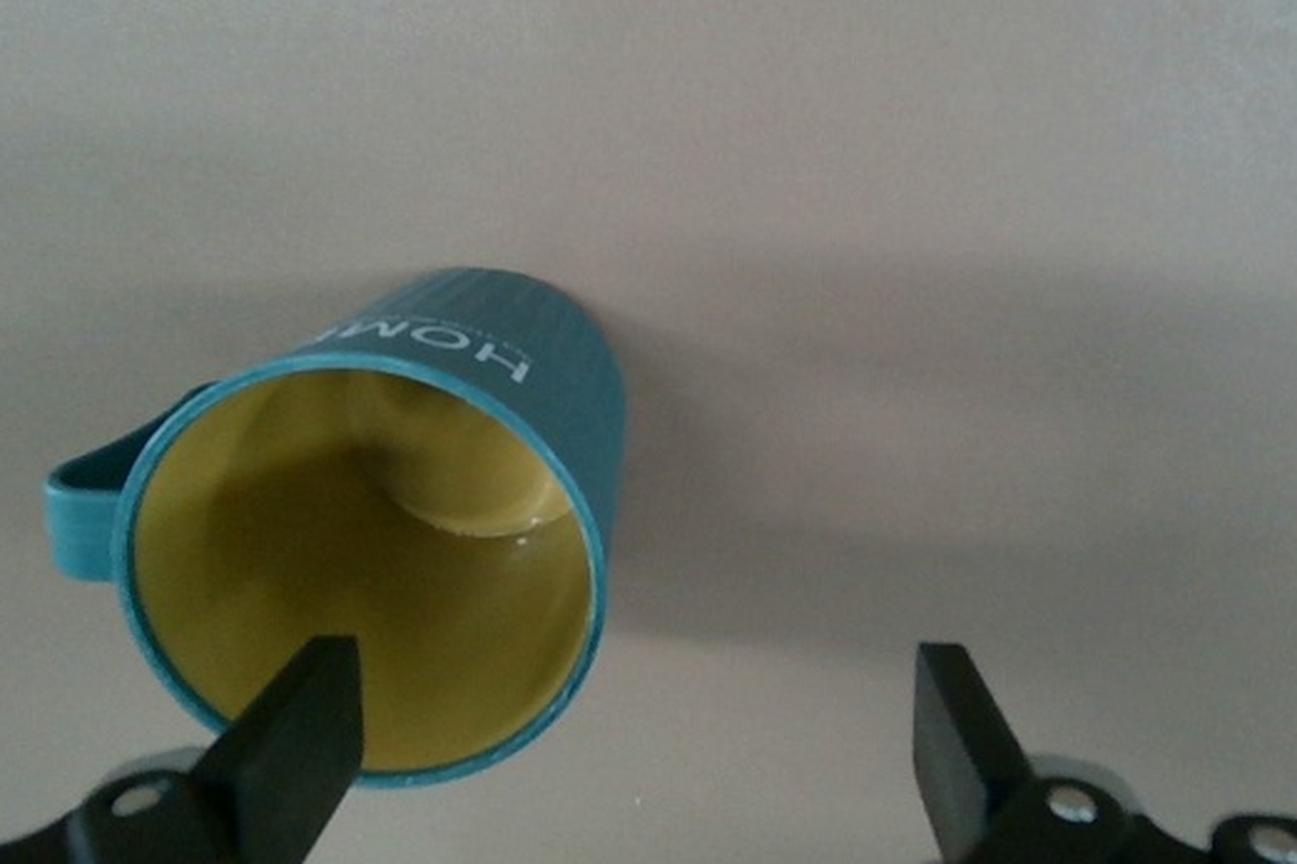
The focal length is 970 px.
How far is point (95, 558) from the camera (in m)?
0.177
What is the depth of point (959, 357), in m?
0.251
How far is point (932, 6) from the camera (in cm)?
23.1
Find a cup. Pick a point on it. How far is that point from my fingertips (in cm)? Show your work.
Where the fingertips would meet: at (647, 666), depth ≈ 16.4 cm
Cup: at (397, 484), depth ≈ 25.8 cm
Forward = object depth − fingertip depth = 25.8 − 16.4 = 9.4 cm
Right of the fingertips ≈ -7.3 cm
Down from the fingertips ≈ -1.4 cm
Straight-line distance = √(forward² + right² + down²) = √(9.4² + (-7.3)² + (-1.4)²) = 12.0 cm
